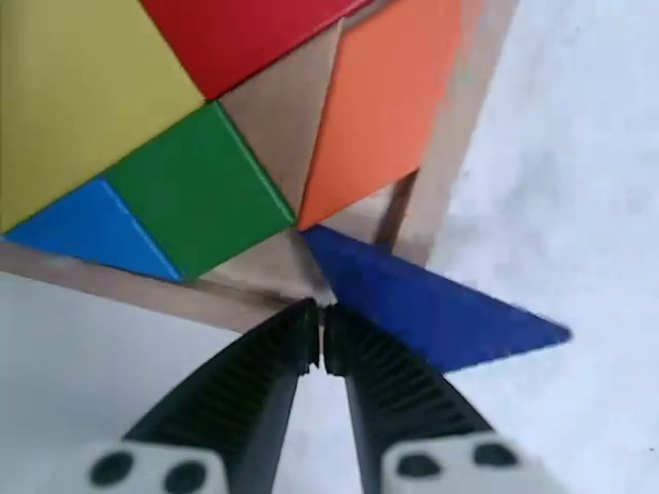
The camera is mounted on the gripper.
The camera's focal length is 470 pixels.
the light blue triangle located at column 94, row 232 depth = 137 mm
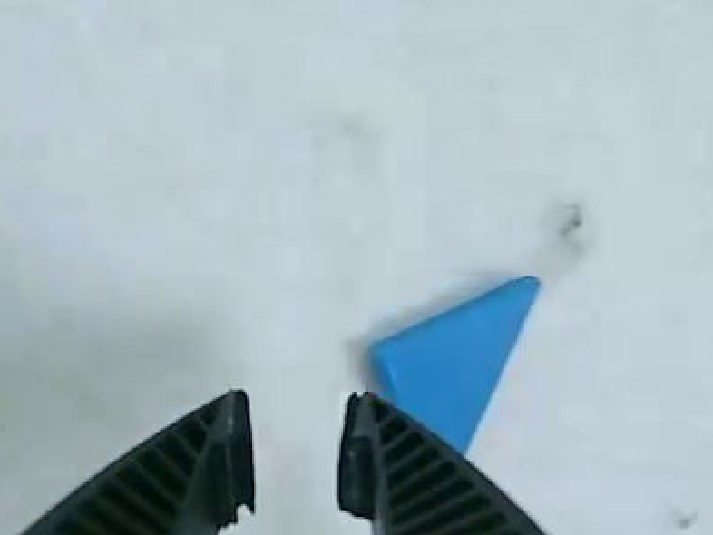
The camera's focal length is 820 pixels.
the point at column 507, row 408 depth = 183 mm
